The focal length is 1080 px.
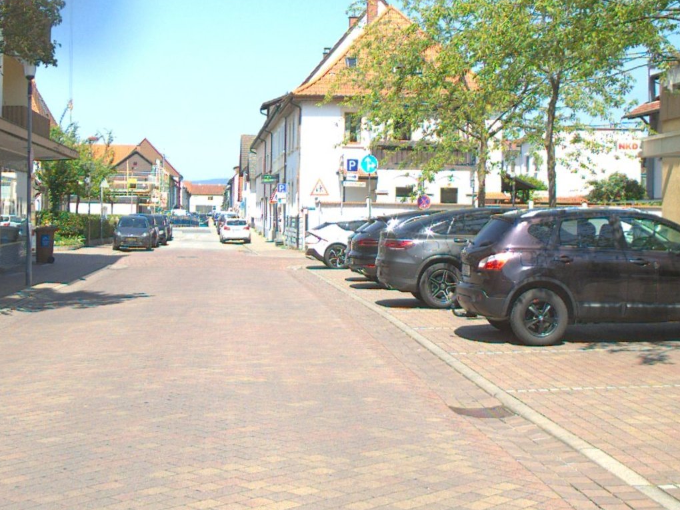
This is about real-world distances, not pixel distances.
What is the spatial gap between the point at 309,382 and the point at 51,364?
282cm

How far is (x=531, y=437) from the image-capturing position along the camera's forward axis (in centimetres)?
820

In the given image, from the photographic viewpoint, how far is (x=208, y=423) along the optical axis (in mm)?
7872

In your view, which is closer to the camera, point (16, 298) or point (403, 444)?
point (403, 444)

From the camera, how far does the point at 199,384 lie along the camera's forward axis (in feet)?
31.7

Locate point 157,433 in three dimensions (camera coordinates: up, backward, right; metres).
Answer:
(-1.18, -7.42, -1.26)

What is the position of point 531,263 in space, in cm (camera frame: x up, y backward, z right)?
(-9, -1324, 231)

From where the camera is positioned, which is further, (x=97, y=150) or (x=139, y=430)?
(x=97, y=150)

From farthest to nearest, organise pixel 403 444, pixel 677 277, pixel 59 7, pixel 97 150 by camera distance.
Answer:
1. pixel 97 150
2. pixel 59 7
3. pixel 677 277
4. pixel 403 444

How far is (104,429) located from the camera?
7.64 m

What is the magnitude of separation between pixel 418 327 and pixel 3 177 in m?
17.2

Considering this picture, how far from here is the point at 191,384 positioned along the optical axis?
955 cm

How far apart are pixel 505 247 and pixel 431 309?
4212 millimetres

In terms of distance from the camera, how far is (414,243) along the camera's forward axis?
59.5 feet

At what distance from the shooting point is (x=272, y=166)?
7074cm

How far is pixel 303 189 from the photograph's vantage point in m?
48.9

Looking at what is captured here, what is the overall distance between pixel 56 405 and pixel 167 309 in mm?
8467

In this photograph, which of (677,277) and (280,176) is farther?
(280,176)

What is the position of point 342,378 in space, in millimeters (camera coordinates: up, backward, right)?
(-1151, -10661, 20)

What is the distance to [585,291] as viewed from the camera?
13407 millimetres

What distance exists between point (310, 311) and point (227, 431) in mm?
9726

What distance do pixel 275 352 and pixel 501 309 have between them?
2995 mm

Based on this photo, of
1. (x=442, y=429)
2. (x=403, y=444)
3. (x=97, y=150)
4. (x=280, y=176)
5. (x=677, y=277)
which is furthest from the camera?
(x=280, y=176)
